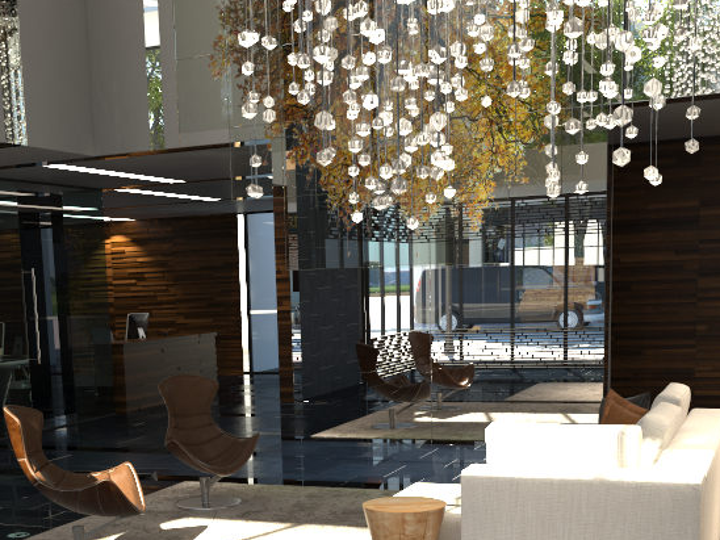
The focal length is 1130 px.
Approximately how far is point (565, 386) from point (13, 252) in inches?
250

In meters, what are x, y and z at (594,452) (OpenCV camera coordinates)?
(1.06, 0.83, 5.20)

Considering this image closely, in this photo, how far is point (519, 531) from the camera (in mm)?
5079

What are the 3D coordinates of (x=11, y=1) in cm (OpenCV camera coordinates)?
(-290, -219, 973)

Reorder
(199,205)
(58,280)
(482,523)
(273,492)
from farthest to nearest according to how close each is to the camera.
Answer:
(199,205) → (58,280) → (273,492) → (482,523)

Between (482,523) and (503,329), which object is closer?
(482,523)

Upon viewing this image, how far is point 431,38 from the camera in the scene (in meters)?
8.77

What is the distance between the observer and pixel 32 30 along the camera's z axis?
9.98 meters

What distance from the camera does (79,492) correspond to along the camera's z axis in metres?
6.07

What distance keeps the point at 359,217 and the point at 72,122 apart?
727cm

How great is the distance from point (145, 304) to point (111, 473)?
46.5 feet

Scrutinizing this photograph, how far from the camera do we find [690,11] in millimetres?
9075

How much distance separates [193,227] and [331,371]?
10754mm

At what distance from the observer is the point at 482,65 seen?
342 centimetres

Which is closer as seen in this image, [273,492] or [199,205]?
[273,492]

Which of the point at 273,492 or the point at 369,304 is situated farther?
the point at 369,304

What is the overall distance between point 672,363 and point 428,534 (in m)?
7.35

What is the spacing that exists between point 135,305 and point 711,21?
1360 centimetres

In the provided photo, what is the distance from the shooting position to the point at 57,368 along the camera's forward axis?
42.7ft

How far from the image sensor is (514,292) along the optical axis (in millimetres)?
9479

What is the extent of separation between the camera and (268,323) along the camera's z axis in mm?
20164

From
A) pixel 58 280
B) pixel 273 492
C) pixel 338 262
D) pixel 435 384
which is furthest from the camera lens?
pixel 58 280

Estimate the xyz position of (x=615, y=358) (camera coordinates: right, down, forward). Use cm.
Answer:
(263, 94, 1210)
